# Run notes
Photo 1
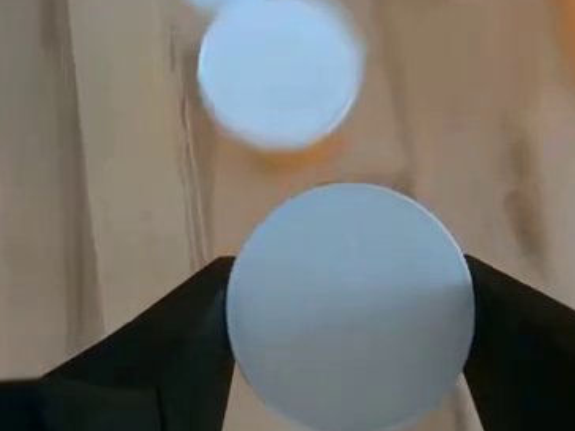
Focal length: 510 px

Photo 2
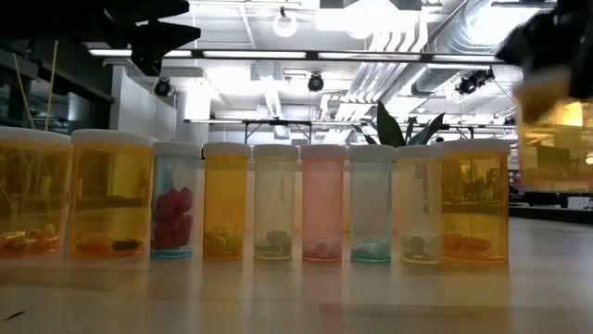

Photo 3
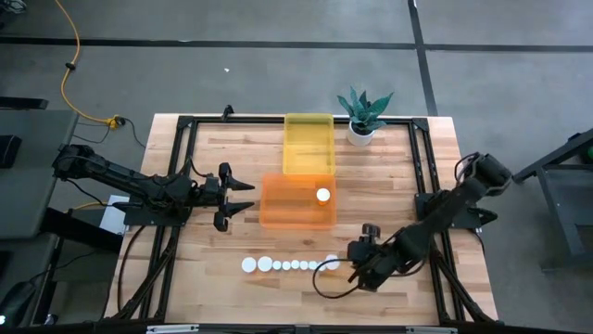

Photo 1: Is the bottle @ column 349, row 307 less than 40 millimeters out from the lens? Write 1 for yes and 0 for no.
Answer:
0
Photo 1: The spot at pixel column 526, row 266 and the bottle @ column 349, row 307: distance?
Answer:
Best guess: 131 millimeters.
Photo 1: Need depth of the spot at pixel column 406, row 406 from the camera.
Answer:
It's about 89 millimeters away.
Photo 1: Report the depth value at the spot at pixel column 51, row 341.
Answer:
It's 201 millimeters away.
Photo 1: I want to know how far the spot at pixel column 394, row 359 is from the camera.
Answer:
About 89 millimeters from the camera.
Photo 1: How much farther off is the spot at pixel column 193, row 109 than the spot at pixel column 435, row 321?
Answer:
The gap is 114 millimeters.
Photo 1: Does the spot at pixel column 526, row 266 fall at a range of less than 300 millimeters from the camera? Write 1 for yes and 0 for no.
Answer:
1
